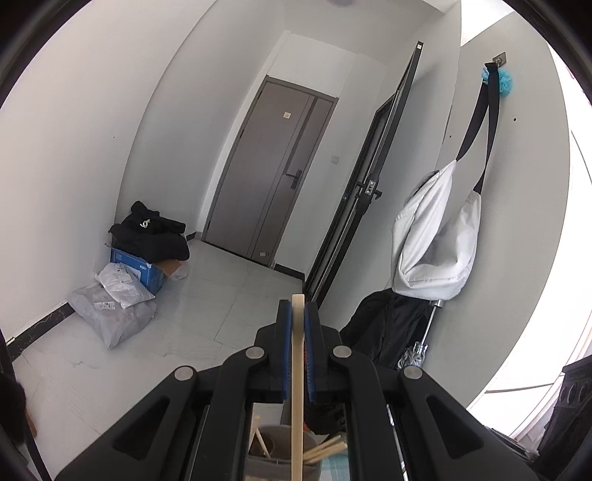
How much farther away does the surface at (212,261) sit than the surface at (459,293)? 166 cm.
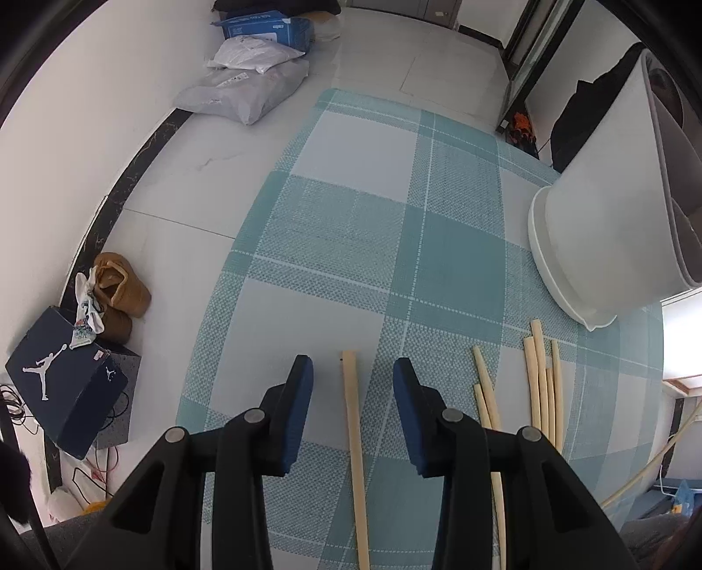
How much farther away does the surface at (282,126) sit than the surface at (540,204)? 55 cm.
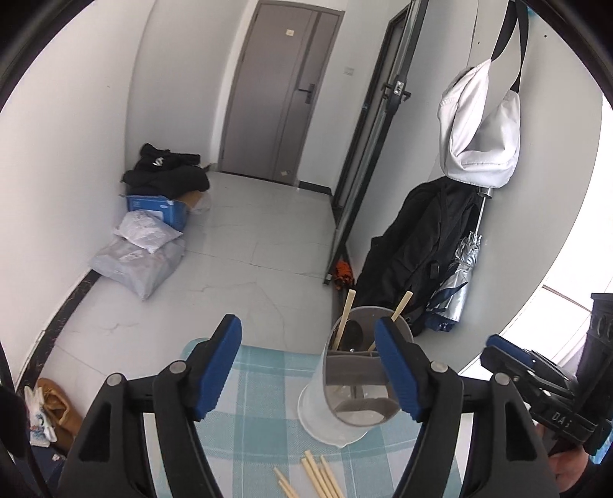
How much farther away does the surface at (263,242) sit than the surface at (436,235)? 99 cm.
